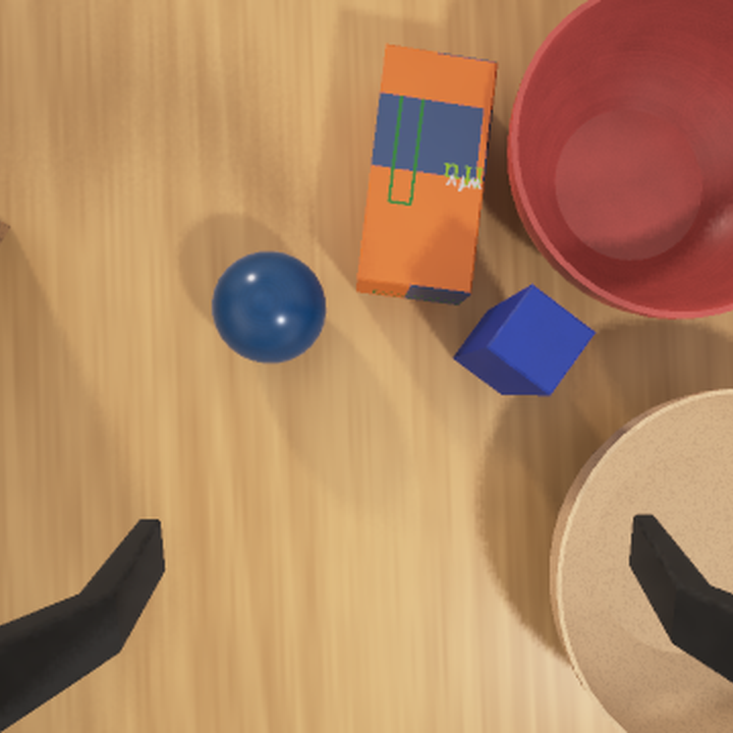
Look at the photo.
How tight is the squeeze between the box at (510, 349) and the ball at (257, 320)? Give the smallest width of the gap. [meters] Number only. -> 0.05
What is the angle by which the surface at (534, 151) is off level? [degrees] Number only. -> 51
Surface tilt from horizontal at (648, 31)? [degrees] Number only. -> 64
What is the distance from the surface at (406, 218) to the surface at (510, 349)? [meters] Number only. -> 0.07
